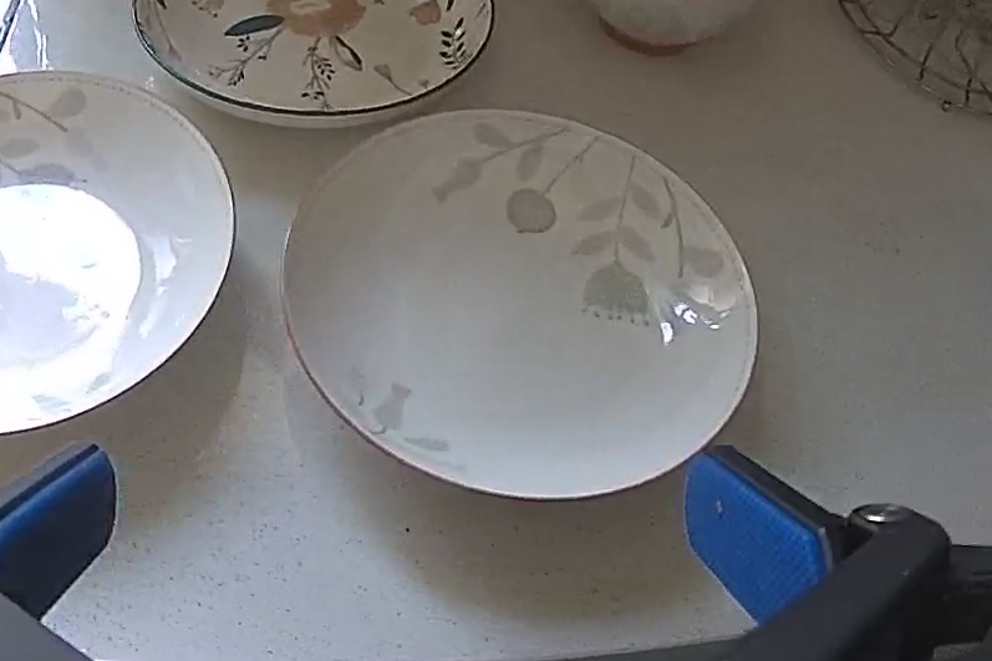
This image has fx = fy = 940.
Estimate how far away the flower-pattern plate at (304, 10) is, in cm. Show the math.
True size ≈ 18.3 cm
Edge pixels: (133, 15), (492, 15)
Apparent size = 492 − 133 = 359 px
Depth = focal length × true size / apparent size = 940 × 18.3 / 359 = 47.9 cm
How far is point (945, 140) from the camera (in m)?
0.488
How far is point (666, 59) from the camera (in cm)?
50.3
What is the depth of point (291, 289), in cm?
33.8
